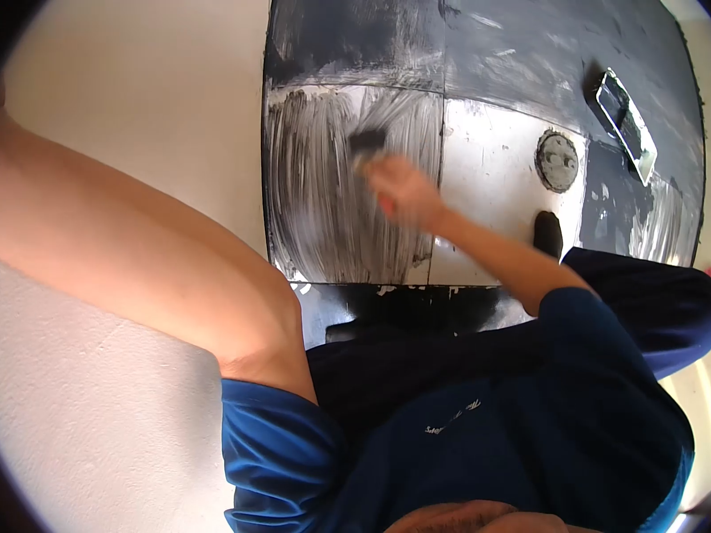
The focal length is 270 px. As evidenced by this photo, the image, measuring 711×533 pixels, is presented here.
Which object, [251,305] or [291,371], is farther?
[291,371]

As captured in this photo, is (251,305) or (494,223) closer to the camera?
(251,305)

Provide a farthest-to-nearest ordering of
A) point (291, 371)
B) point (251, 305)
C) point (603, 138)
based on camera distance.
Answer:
point (603, 138)
point (291, 371)
point (251, 305)

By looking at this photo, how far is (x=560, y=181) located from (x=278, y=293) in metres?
0.634

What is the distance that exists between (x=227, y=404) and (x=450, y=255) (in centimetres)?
50.8

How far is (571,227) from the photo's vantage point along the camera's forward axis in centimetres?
52.3

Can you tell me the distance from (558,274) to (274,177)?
0.495 m

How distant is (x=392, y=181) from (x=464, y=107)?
0.879 ft

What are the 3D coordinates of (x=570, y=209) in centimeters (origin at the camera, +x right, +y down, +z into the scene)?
(52.6, -14.0, 50.5)

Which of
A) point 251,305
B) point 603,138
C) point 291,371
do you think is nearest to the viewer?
point 251,305

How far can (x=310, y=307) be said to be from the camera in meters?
0.586

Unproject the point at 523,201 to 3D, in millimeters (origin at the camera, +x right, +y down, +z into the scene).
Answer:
(364, -141, 500)

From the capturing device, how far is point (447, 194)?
0.499 meters

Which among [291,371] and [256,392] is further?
[291,371]

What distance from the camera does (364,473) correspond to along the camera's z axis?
176 mm

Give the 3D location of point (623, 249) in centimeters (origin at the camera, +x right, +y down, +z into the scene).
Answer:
(82.2, -4.8, 53.0)

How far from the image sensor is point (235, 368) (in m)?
0.164

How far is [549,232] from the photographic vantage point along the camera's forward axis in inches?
20.24

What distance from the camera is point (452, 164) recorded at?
47.9 centimetres

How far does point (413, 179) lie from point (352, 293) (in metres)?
0.298

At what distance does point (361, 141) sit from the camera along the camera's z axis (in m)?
0.464

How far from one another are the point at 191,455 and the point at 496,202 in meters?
0.644

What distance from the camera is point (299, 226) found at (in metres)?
0.522
